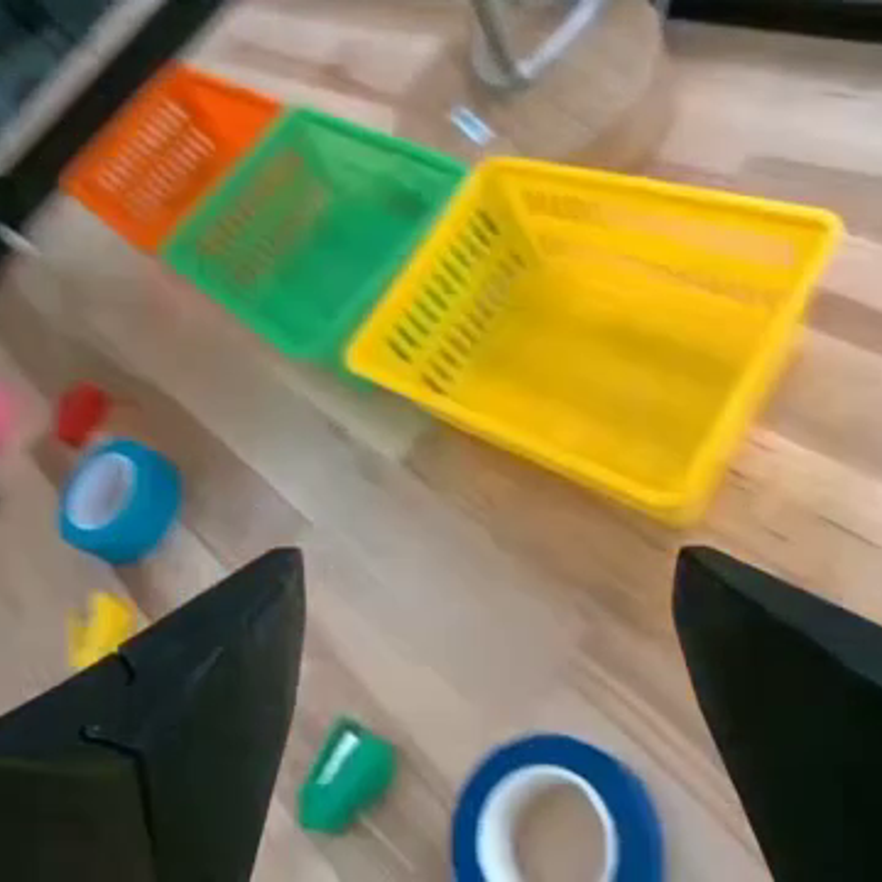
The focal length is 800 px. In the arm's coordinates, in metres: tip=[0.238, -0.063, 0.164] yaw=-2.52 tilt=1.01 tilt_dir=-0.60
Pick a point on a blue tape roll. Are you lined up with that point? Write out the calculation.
Blue tape roll: at (126, 486)
Going straight down, the gripper lands at: (747, 771)
Gap right in the image ≈ -0.269 m
Gap up in the image ≈ 0.153 m
Image right, in the arm's axes = (cos(yaw), sin(yaw)) = (cos(-2.52), sin(-2.52)) = (-0.813, -0.582)
Image up, in the arm's axes = (-sin(yaw), cos(yaw)) = (0.582, -0.813)
Move = gap right · image right + gap up · image up = -0.269 · (-0.813, -0.582) + 0.153 · (0.582, -0.813) = (0.308, 0.032) m
New position = tip + move = (0.238, -0.063) + (0.308, 0.032) = (0.546, -0.031) m
Length of the move = √(0.308² + 0.032²) = 0.310 m
Lined up (within 0.02 m)? 0.310 ≥ 0.02, so no
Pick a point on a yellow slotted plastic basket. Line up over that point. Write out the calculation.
Yellow slotted plastic basket: at (584, 322)
Going straight down, the gripper lands at: (747, 771)
Gap right in the image ≈ -0.028 m
Gap up in the image ≈ 0.184 m
Image right, in the arm's axes = (cos(yaw), sin(yaw)) = (cos(-2.52), sin(-2.52)) = (-0.813, -0.582)
Image up, in the arm's axes = (-sin(yaw), cos(yaw)) = (0.582, -0.813)
Move = gap right · image right + gap up · image up = -0.028 · (-0.813, -0.582) + 0.184 · (0.582, -0.813) = (0.130, -0.133) m
New position = tip + move = (0.238, -0.063) + (0.130, -0.133) = (0.368, -0.196) m
Length of the move = √(0.130² + (-0.133)²) = 0.186 m
Lined up before the move (within 0.02 m)? 0.186 ≥ 0.02, so no
